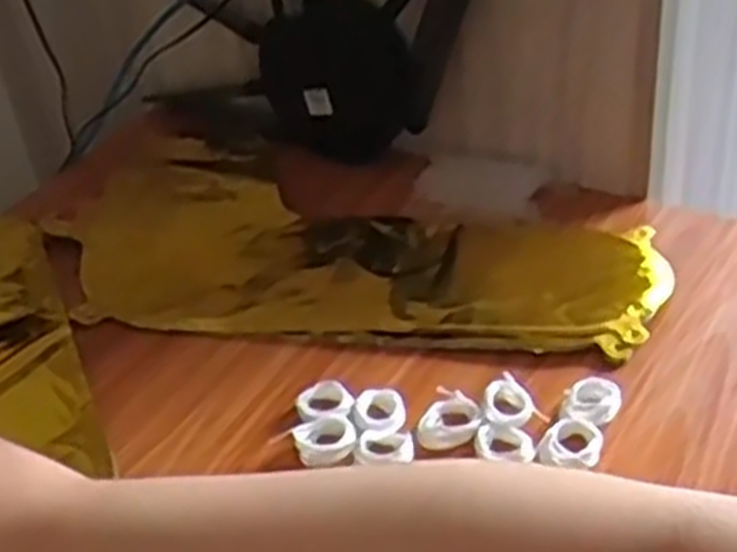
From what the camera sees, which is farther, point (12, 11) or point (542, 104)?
point (12, 11)

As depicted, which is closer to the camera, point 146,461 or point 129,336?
point 146,461

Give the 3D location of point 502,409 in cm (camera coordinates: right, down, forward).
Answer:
(6.9, 6.9, 55.0)

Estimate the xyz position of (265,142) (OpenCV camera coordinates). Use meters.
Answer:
(-0.076, -0.098, 0.816)

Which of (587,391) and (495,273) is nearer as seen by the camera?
(587,391)

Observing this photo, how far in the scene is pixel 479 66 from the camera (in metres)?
0.739

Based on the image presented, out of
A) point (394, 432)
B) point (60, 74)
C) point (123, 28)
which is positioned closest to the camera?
point (394, 432)

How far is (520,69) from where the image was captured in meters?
0.721

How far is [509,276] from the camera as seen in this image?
0.663m

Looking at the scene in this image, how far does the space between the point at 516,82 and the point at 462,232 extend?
0.362ft

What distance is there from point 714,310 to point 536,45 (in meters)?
0.217

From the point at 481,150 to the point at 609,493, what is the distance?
446mm

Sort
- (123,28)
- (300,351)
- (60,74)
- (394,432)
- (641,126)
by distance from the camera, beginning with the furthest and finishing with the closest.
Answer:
1. (60,74)
2. (123,28)
3. (641,126)
4. (300,351)
5. (394,432)

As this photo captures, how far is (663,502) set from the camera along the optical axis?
356 millimetres

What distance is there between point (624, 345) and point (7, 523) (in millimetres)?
332

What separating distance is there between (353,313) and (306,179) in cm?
19.1

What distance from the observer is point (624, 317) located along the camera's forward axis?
596 mm

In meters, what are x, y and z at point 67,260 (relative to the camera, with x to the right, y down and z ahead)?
(-0.195, -0.009, 0.708)

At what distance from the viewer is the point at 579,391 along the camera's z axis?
553mm

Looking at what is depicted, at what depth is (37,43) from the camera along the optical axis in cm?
93.1

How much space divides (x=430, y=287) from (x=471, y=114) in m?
0.170

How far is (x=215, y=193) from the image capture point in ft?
2.571

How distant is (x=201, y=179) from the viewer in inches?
31.69
